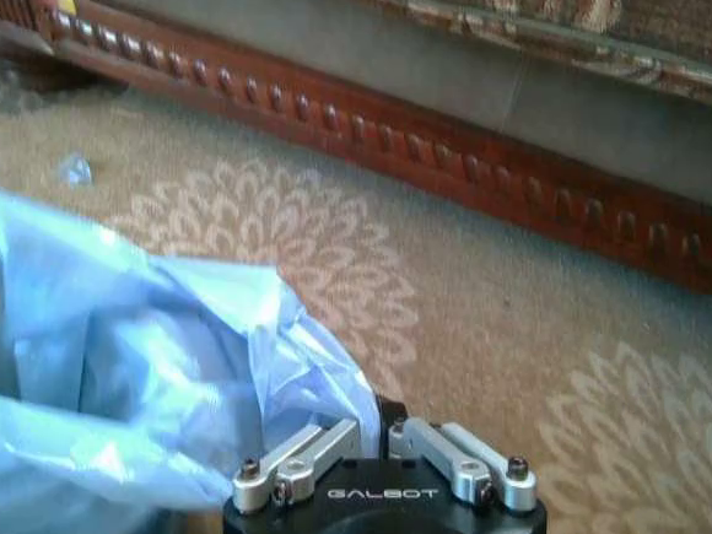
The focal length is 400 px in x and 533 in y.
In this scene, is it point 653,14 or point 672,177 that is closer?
point 653,14

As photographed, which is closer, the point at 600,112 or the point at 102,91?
the point at 600,112

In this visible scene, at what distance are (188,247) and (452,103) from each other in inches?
14.94

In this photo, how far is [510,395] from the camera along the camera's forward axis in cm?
49.0

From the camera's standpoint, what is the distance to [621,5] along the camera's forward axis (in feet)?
1.110

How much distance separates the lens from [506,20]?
1.203ft

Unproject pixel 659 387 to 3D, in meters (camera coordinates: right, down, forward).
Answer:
(0.404, 0.120, 0.532)

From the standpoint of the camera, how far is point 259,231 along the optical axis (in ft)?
1.931

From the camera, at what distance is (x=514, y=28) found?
14.51 inches

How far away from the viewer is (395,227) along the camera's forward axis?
25.19 inches

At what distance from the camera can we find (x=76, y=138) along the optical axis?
65.3 centimetres

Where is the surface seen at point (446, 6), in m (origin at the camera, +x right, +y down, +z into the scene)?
(0.084, -0.181, 0.377)

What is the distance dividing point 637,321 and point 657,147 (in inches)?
8.62

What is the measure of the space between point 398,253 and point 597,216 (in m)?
0.264

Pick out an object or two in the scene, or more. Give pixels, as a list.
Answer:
- bag [113, 373]

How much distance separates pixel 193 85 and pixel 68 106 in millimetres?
301

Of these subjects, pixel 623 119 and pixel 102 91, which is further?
pixel 102 91

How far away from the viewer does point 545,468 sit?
0.441 metres
